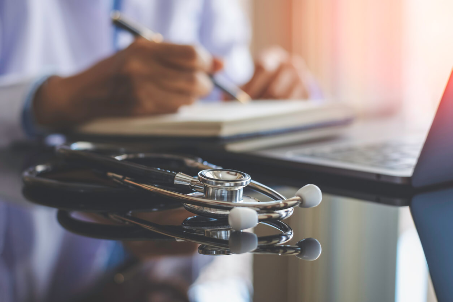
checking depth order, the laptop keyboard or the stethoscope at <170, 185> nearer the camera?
stethoscope
